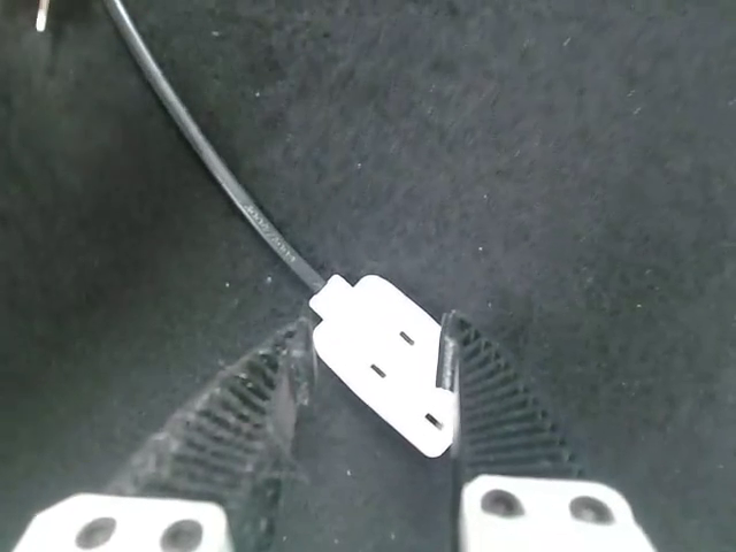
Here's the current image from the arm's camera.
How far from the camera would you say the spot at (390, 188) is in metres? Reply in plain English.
The depth of the spot at (390, 188) is 0.156 m.
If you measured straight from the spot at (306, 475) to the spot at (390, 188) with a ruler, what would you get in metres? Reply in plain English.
The direct distance between the spot at (306, 475) and the spot at (390, 188) works out to 0.091 m.
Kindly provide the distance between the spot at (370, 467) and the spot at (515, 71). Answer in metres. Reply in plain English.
The real-world distance between the spot at (370, 467) and the spot at (515, 71) is approximately 0.129 m.
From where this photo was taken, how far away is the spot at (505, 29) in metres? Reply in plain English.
The range from the camera to the spot at (505, 29) is 0.157 m.
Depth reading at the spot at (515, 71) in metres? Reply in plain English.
In camera coordinates, the spot at (515, 71) has a depth of 0.158 m.
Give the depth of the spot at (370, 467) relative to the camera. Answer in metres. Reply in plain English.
The camera sees the spot at (370, 467) at a depth of 0.162 m.
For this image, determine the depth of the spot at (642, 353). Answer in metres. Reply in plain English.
The depth of the spot at (642, 353) is 0.173 m.
